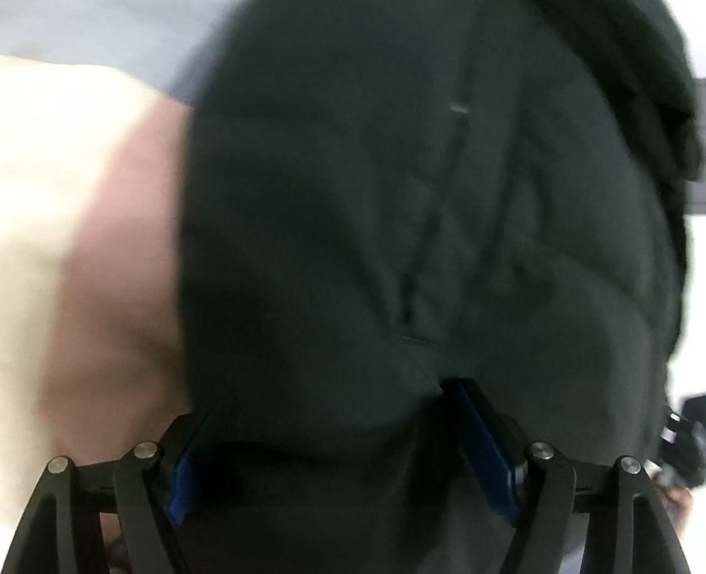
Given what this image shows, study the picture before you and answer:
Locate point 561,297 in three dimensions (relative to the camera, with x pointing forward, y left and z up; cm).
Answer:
(14.5, -10.3, -0.5)

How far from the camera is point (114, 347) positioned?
89 mm

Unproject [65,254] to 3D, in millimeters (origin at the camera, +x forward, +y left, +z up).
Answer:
(82, 96, 11)

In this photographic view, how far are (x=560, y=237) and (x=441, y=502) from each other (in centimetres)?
13.6

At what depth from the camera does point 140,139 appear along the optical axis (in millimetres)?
94

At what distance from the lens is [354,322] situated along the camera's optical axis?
12.1cm

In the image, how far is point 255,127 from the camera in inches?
4.45

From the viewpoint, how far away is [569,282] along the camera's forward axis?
0.146 m

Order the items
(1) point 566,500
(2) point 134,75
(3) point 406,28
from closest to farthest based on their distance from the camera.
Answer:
(1) point 566,500 → (2) point 134,75 → (3) point 406,28

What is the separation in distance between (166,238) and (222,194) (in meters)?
0.026

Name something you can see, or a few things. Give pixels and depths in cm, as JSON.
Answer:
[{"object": "large black quilted jacket", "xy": [408, 209], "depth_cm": 12.7}]

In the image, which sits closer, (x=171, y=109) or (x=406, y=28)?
(x=171, y=109)

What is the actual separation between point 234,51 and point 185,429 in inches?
5.70

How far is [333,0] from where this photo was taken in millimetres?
118

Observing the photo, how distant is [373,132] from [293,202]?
0.143 feet

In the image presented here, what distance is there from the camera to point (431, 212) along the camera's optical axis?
0.427 feet

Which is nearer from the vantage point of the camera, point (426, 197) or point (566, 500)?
point (566, 500)

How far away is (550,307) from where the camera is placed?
0.143 meters
